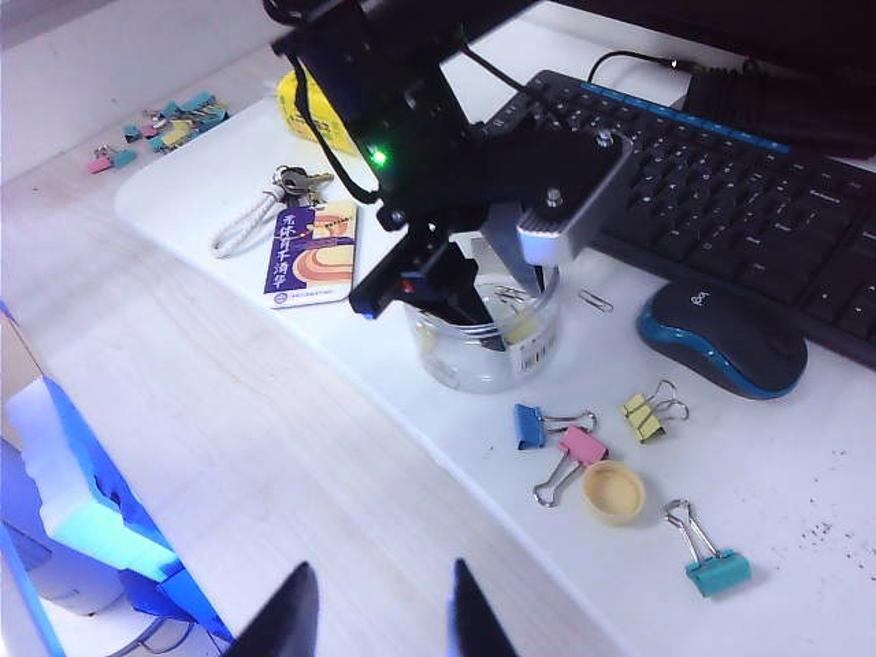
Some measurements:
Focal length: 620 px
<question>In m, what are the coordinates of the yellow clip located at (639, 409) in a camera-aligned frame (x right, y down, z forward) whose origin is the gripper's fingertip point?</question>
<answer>(0.122, 0.012, 0.269)</answer>
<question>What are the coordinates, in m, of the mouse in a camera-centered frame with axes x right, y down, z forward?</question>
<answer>(0.166, 0.009, 0.360)</answer>
